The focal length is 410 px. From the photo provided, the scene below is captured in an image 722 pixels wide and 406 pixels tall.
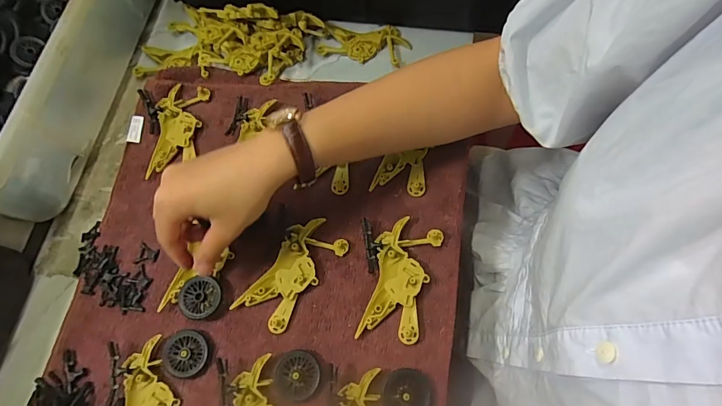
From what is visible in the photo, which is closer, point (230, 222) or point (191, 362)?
point (230, 222)

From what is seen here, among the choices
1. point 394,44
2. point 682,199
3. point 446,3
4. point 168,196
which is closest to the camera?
point 682,199

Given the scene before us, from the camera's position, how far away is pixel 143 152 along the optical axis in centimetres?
42.3

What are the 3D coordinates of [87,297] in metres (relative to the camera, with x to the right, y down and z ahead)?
(-0.247, 0.086, 0.369)

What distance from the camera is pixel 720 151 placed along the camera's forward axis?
17.2 centimetres

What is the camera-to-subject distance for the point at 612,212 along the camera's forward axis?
0.213 metres

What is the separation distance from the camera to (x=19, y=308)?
381mm

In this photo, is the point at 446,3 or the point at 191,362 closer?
the point at 191,362

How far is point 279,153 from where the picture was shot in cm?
28.5

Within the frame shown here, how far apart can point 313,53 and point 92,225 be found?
28.8cm

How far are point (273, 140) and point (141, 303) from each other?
0.666 feet

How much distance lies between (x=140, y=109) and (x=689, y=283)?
469 millimetres

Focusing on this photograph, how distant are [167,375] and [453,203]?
0.285 metres

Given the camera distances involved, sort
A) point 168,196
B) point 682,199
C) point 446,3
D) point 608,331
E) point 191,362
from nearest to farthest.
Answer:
point 682,199 → point 608,331 → point 168,196 → point 191,362 → point 446,3

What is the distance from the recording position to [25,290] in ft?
1.269

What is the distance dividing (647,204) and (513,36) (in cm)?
14.2

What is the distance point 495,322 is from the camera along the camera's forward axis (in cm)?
38.2

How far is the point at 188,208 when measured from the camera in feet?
0.939

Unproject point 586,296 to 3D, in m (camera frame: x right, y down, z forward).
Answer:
(0.124, 0.051, 0.224)

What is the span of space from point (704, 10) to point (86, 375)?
47.7 centimetres

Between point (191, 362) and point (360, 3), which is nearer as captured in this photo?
point (191, 362)

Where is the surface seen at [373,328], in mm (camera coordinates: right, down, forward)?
(10, 103, 336)

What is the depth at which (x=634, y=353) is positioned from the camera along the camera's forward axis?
0.646ft
